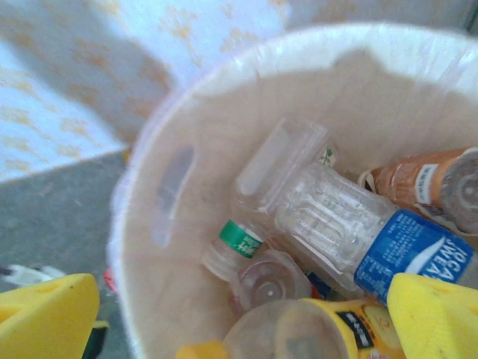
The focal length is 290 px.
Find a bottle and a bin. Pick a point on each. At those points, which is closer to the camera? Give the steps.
Bottle: pixel (359, 239), depth ≈ 19.6 cm
Bin: pixel (392, 89), depth ≈ 22.8 cm
Compare the depths: 19.6 < 22.8
Closer to the camera: bottle
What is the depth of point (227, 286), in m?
0.26
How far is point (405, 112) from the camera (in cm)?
23.5
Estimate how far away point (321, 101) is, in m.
0.28
